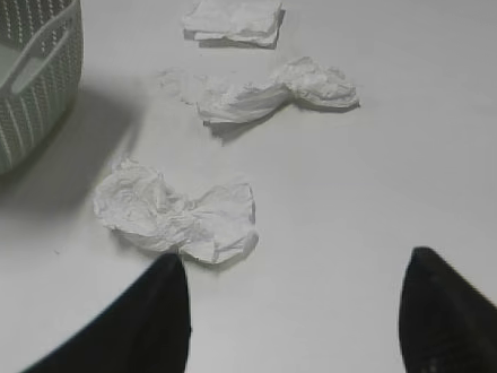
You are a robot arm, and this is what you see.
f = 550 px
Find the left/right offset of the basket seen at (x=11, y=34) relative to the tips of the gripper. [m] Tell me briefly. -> 0.230 m to the left or so.
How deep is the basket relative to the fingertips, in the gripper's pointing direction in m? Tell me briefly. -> Still 0.378 m.
